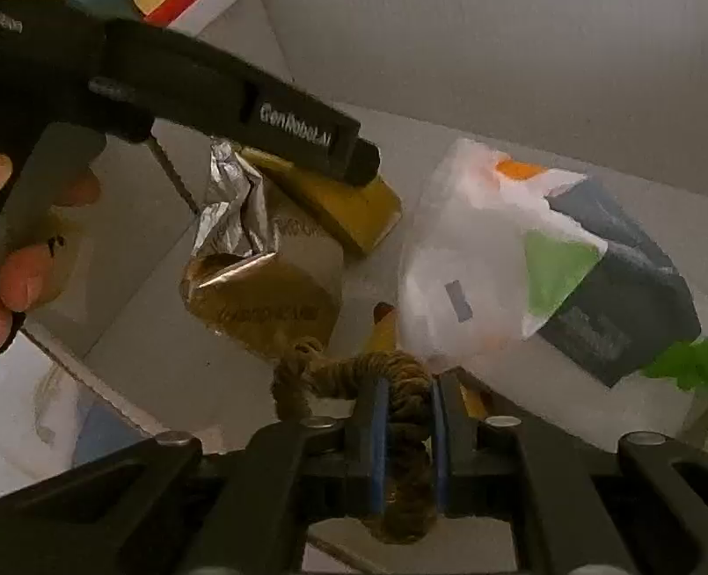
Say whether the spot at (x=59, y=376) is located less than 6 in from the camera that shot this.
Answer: nope
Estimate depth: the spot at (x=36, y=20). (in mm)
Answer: 123 mm
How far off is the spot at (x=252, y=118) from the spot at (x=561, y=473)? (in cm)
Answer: 11.1 cm
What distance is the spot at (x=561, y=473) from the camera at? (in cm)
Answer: 8.0 cm
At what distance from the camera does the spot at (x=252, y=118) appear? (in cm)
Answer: 15.4 cm
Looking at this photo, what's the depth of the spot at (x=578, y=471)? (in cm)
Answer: 8.0 cm
